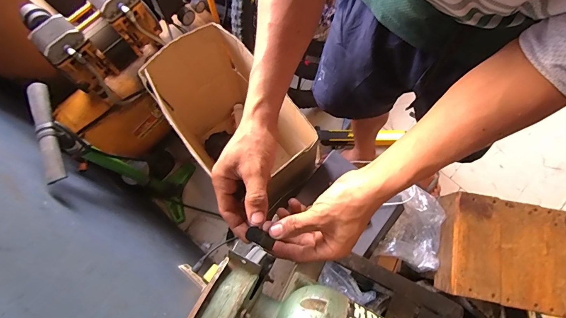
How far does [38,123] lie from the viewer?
2.044 feet

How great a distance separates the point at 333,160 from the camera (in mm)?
861

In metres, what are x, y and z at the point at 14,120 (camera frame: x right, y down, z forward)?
(-0.671, -0.098, 0.784)

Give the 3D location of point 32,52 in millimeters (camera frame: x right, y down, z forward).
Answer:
(-745, -318, 925)

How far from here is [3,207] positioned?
443 mm

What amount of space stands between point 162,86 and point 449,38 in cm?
78.6

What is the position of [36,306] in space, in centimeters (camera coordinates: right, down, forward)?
(-26.0, 15.6, 33.4)

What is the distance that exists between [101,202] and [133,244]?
0.174 metres

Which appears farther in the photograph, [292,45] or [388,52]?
[388,52]

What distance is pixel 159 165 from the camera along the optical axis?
48.69 inches

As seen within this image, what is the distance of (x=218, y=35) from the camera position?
93.1 cm

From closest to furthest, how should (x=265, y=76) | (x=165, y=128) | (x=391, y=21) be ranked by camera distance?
(x=265, y=76)
(x=391, y=21)
(x=165, y=128)

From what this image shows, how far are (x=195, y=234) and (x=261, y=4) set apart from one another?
3.272ft

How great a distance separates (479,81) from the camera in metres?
0.329

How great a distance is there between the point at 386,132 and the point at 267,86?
0.961 m

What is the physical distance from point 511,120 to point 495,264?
0.595 m

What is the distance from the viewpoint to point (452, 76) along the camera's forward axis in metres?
0.511

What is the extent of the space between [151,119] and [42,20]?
15.11 inches

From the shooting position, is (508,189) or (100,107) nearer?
(100,107)

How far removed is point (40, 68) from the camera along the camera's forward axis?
96.2 cm

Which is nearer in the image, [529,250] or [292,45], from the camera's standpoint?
[292,45]

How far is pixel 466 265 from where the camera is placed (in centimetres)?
74.0

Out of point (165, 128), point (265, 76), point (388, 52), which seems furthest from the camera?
point (165, 128)
